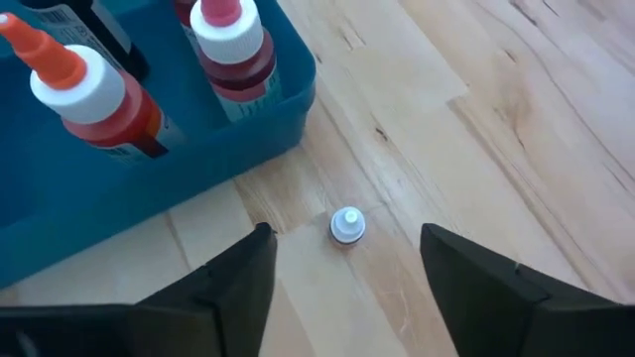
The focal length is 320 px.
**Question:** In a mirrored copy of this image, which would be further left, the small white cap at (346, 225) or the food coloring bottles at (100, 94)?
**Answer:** the small white cap

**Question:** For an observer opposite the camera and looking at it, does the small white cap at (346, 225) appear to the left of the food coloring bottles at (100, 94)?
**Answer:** yes

